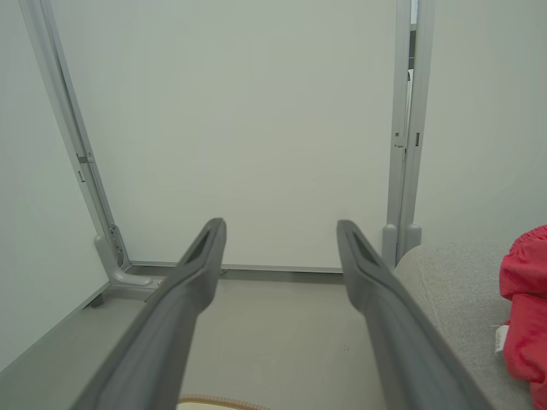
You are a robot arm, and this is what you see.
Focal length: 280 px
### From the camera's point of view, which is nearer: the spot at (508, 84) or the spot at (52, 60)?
the spot at (508, 84)

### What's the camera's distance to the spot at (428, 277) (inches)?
17.1 in

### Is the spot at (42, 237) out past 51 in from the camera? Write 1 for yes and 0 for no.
0

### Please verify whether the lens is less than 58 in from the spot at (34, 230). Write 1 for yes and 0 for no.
1

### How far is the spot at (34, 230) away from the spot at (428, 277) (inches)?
36.0 in

